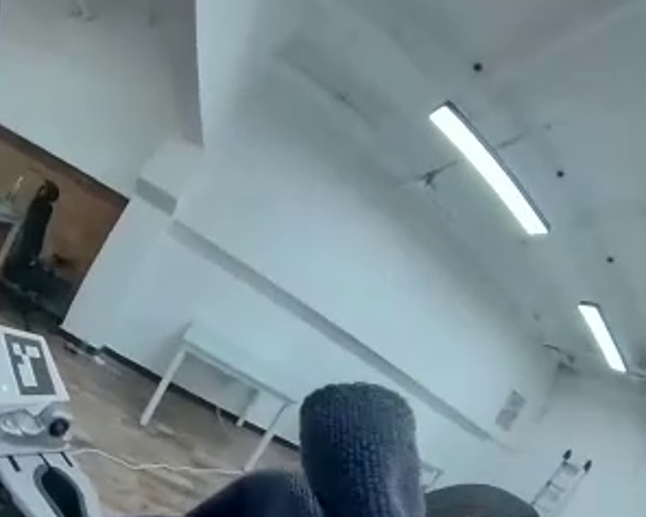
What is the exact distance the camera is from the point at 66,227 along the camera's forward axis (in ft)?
9.060

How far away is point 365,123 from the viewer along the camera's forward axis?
338.3cm

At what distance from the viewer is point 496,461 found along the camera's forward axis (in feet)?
13.271

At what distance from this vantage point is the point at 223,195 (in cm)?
319.8

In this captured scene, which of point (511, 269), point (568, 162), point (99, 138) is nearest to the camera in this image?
point (568, 162)

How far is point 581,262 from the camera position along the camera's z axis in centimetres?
297.6

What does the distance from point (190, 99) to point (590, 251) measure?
11.952 ft

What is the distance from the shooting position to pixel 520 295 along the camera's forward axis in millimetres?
3961

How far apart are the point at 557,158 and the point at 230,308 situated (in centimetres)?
318.3

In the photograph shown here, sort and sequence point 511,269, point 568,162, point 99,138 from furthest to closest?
point 511,269
point 99,138
point 568,162

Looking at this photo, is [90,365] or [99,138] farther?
[99,138]

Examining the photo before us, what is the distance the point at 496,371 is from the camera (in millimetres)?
4016

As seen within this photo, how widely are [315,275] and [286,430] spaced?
1746 millimetres

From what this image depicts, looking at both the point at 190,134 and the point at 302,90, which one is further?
the point at 302,90

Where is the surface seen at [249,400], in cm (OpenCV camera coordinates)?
(-79.1, 147.0, 321.7)

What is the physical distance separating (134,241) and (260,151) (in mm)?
1456

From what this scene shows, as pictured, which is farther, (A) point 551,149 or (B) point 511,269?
(B) point 511,269

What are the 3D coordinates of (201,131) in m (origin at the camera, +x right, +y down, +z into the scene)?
(-0.965, -1.071, 2.707)

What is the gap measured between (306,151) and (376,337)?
2072mm

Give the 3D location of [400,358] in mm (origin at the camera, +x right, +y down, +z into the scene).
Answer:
(910, 1128, 3646)

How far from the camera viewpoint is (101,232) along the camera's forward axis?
113.03 inches

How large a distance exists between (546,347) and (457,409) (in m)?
1.807

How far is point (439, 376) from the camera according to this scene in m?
3.777
